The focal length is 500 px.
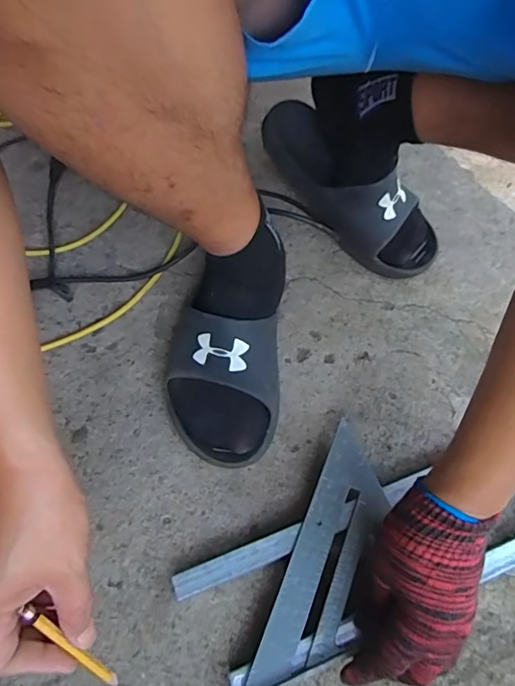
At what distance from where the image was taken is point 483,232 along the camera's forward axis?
2.148ft

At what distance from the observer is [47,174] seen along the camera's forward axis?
2.259 feet

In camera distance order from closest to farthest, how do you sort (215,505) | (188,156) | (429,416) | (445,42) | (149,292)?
(188,156)
(445,42)
(215,505)
(429,416)
(149,292)

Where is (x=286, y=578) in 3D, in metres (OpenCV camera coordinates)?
(0.024, 0.196, 0.411)

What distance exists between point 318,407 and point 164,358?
176 mm

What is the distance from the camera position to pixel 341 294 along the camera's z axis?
597 millimetres

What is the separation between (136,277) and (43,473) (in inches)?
13.36

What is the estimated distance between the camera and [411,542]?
1.145 ft

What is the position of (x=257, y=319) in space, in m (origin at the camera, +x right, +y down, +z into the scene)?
(0.000, -0.023, 0.489)

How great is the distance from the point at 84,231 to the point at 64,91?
45.9 centimetres

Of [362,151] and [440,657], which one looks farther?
[362,151]

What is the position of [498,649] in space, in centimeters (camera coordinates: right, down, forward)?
(20.1, 25.6, 41.1)

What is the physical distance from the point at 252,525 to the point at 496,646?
22.6 cm

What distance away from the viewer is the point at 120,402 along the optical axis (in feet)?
1.699

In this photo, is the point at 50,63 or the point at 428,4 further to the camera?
the point at 428,4

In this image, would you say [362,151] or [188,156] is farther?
[362,151]

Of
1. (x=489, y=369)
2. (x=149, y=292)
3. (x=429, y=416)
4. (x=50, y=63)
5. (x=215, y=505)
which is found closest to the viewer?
(x=50, y=63)

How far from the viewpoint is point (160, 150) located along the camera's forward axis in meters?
0.272

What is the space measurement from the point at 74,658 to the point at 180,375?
246mm

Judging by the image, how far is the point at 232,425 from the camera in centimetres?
47.8

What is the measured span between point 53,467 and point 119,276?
0.339 meters

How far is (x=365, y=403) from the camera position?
525 mm

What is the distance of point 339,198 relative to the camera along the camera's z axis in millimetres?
601
